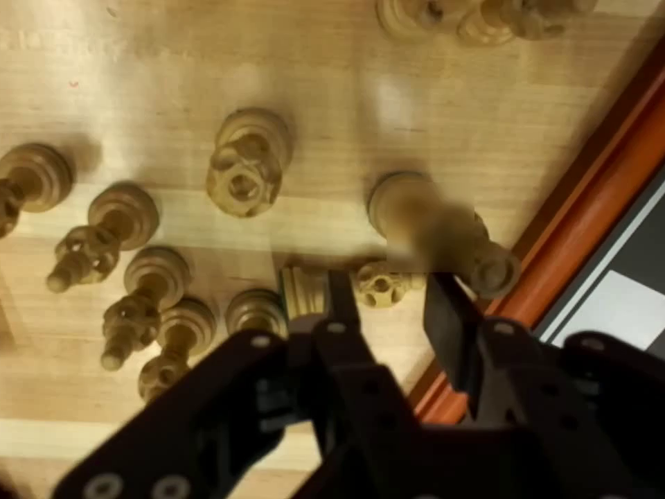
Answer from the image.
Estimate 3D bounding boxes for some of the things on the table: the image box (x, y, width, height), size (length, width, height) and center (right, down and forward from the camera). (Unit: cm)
wooden chess piece: [206, 108, 87, 110]; [2.7, 2.5, 5.6]; [-2.8, -3.4, 17.9] cm
wooden chess piece: [46, 182, 113, 111]; [2.5, 2.1, 6.4]; [-8.3, -0.6, 18.4] cm
wooden chess piece: [100, 247, 91, 124]; [2.5, 2.1, 6.4]; [-7.3, 1.9, 19.5] cm

